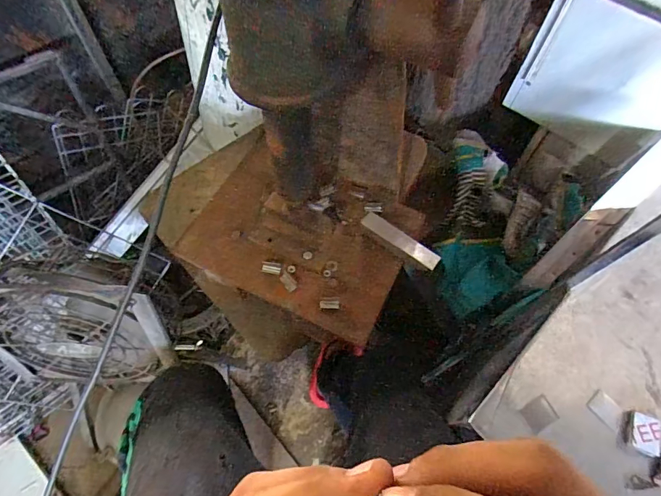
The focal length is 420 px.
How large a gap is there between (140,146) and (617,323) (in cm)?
107.5

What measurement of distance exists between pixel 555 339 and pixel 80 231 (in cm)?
106.9

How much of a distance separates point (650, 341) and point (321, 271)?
394 mm

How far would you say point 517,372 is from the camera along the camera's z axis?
0.453 m

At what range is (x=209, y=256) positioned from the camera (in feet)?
2.037

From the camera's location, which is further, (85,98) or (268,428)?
(268,428)

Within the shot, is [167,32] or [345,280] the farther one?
[167,32]

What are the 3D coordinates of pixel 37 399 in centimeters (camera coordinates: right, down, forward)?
(-72.0, 37.3, 103.8)

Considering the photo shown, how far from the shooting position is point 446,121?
2.547 feet

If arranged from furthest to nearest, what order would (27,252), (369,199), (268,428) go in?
1. (268,428)
2. (27,252)
3. (369,199)

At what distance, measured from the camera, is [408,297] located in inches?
29.52

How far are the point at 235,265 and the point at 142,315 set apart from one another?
0.463 feet

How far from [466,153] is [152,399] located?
1.969 ft

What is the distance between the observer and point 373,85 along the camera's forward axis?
0.502 meters

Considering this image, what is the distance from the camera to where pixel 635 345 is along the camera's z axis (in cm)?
46.8

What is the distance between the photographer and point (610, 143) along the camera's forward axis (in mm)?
684

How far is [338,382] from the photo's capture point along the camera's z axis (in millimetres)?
775

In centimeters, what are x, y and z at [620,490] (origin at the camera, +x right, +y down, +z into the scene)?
(27.9, 23.4, 40.7)

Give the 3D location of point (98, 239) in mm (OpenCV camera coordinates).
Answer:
(-600, -22, 1091)

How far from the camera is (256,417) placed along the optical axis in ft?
3.464

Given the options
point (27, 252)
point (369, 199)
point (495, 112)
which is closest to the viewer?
point (369, 199)

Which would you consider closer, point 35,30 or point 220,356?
point 35,30

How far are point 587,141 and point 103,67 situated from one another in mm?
1008
